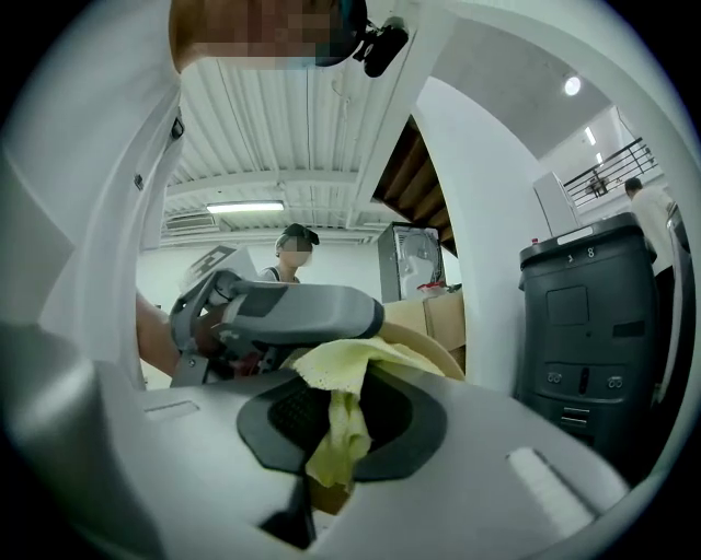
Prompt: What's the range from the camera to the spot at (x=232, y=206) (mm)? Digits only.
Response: 2277

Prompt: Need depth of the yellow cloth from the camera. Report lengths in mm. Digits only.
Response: 83

